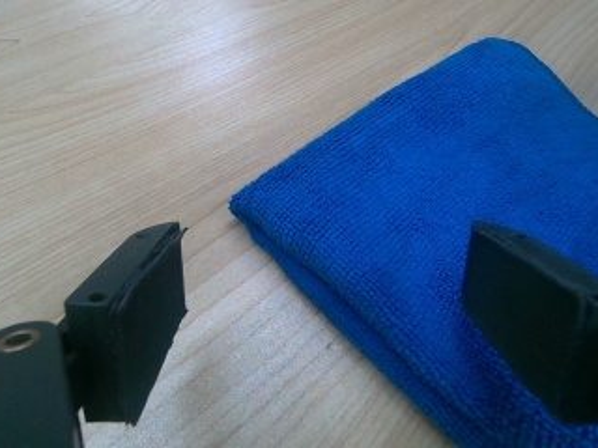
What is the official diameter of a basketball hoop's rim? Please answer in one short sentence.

The rim of a basketball hoop is 18 inches (about 46 centimetres) in diameter.

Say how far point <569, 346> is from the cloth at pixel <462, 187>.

91 millimetres

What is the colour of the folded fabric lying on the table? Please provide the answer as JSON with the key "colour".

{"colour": "blue"}

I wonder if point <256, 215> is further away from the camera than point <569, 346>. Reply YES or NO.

YES

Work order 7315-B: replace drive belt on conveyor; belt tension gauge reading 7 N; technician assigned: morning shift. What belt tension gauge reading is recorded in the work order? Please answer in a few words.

7 N

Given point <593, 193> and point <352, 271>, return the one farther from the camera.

point <593, 193>

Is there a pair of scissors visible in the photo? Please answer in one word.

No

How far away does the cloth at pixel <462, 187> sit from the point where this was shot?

150 millimetres

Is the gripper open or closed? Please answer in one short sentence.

The gripper is open.

